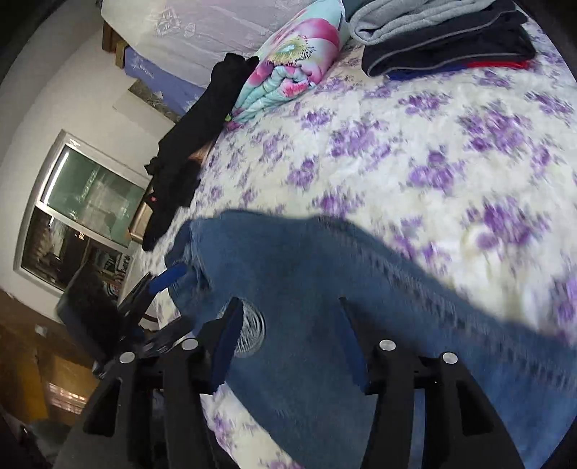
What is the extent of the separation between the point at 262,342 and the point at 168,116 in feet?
6.221

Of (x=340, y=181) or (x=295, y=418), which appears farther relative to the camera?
(x=340, y=181)

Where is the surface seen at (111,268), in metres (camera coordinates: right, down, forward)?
(-1.530, 0.195, 1.441)

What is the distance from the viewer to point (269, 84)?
38.0 cm

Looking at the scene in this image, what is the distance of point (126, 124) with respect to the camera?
1168 millimetres

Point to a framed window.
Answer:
[79,213]

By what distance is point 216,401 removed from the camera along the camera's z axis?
8.28 inches

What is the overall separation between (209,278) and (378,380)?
221 mm

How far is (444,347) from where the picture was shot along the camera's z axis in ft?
0.290

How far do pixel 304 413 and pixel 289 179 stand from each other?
0.830 ft

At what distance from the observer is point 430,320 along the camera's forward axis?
0.334 feet

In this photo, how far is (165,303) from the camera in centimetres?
40.8

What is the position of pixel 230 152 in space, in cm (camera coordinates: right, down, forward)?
(-14.9, -23.3, 50.8)

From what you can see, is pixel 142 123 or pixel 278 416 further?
pixel 142 123

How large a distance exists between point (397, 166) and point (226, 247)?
0.189m

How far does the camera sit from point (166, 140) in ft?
2.271

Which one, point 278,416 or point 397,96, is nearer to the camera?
point 278,416

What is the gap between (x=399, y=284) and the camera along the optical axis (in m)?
0.125
